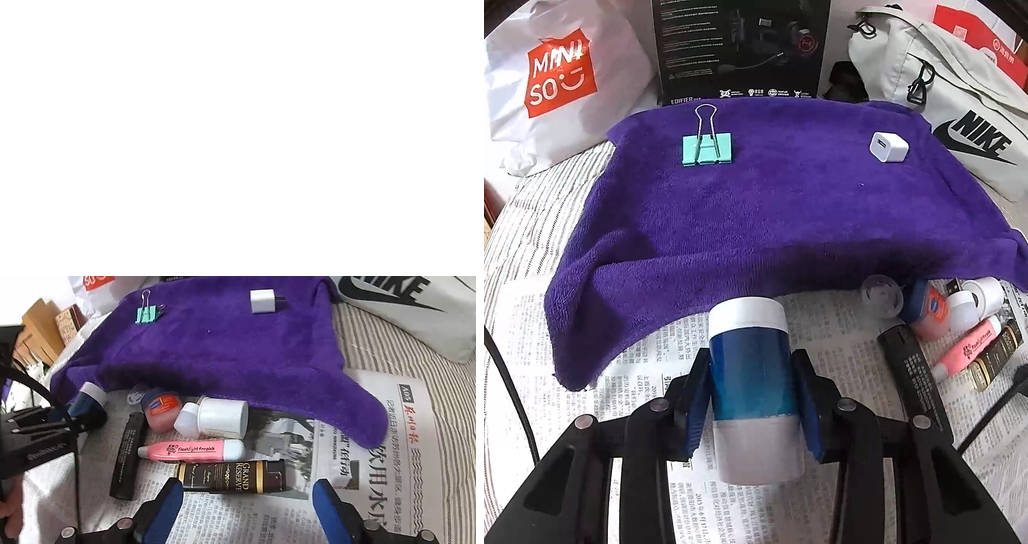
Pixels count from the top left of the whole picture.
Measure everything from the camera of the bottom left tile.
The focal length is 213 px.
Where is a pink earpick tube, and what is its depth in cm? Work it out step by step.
Position in the image: (192, 450)
Opposite edges: (194, 441), (195, 463)
Size in pixels = √((195 - 194)² + (463 - 441)²) = 22 px
Physical size ≈ 1.6 cm
Distance = focal length · physical size / size in pixels = 213 · 1.6 / 22 = 15.5 cm
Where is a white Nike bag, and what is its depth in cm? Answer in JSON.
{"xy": [400, 284], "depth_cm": 15.8}
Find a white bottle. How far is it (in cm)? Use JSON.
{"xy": [223, 419], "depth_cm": 14.5}
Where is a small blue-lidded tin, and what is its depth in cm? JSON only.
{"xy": [160, 411], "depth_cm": 16.5}
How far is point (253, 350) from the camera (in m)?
0.205
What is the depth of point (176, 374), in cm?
16.5
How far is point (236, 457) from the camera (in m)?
0.146
